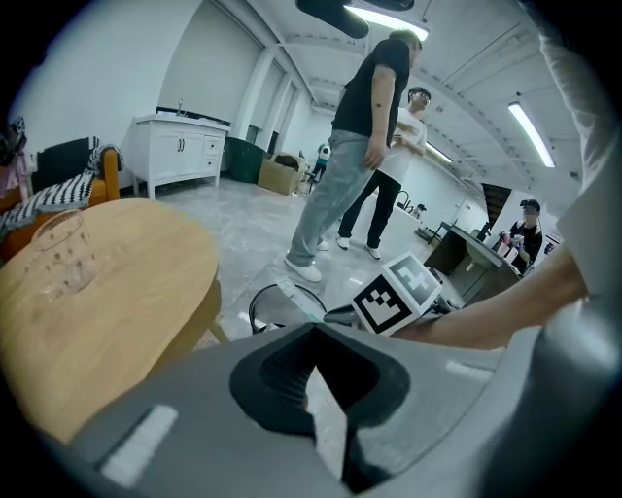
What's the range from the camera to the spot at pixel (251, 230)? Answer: Around 1.18 metres
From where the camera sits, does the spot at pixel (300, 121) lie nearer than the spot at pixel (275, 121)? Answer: No
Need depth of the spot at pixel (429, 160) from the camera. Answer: Around 3.54 metres
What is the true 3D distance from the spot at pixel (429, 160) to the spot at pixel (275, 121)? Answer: Around 4.70 metres
